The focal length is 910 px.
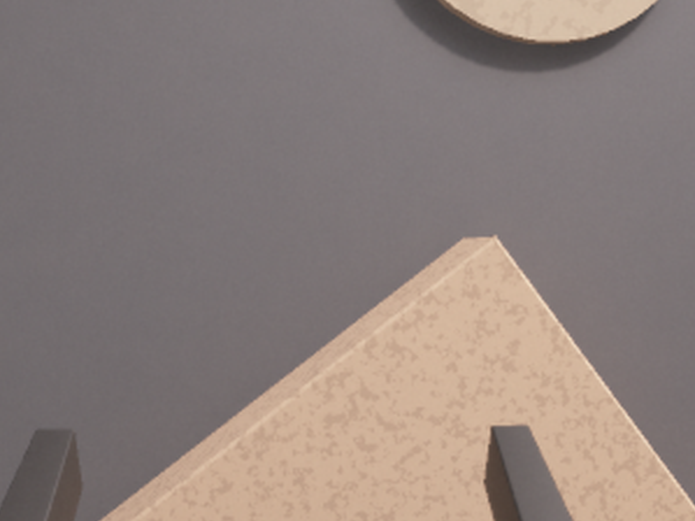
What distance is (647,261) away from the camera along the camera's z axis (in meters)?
0.244

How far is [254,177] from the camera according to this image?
22.7 cm

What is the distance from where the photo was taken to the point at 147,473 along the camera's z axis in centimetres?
22.3

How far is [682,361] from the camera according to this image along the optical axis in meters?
0.245

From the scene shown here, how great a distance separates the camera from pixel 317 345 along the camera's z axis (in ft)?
0.754

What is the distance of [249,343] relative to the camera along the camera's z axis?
8.95 inches

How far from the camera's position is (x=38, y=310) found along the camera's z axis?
0.219 m
